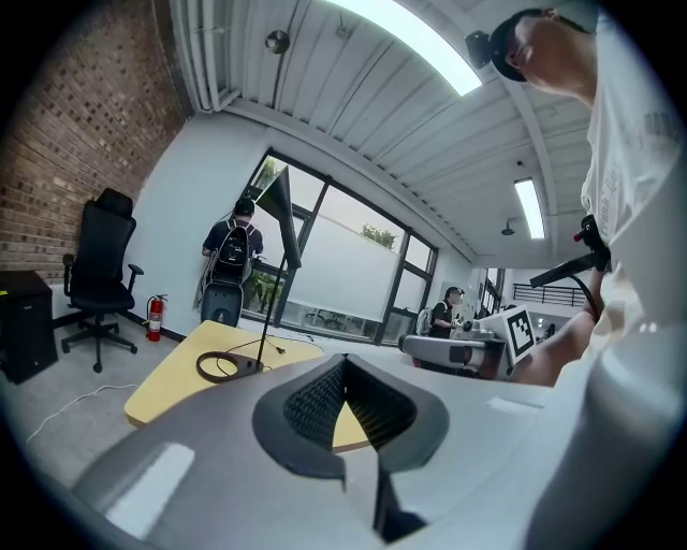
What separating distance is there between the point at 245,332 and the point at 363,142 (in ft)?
7.659

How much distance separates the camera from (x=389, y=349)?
256.1 cm

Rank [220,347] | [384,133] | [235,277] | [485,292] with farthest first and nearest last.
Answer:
[485,292] → [384,133] → [235,277] → [220,347]

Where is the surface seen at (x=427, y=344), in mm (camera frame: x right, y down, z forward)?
(101, 85, 172)

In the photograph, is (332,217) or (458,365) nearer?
(458,365)

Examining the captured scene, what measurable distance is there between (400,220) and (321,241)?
154.4cm

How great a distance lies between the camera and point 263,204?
1.301ft

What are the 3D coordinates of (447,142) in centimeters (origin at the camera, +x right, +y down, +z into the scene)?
(113.7, -144.4, 130.9)

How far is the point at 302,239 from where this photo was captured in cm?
203.8

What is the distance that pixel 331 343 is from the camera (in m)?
2.122

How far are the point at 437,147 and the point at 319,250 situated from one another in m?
1.958

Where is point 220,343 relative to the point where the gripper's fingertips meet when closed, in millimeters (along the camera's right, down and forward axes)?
(-486, 218, 405)

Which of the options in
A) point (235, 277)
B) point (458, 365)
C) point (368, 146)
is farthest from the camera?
point (368, 146)

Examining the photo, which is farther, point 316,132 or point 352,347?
point 352,347

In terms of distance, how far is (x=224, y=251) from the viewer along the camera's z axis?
1.121m

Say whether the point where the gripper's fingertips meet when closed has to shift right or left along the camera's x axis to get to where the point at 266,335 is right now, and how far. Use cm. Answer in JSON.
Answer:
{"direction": "left", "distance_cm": 40.4}

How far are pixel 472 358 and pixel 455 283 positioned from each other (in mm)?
3786

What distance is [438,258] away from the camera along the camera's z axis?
318.0 centimetres

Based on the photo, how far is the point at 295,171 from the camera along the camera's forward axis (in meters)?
2.007

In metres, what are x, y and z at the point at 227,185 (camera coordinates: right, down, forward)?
(-1.260, -0.957, 1.407)

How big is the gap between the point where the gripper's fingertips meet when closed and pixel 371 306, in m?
2.553

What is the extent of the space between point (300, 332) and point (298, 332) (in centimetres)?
2.4

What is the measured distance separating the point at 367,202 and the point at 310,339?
222.7 centimetres

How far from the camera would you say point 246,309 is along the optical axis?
1856mm

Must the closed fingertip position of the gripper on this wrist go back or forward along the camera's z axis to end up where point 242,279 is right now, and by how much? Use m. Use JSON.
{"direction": "forward", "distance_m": 1.086}

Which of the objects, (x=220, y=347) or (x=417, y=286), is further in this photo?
(x=417, y=286)

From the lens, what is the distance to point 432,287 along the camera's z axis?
10.106ft
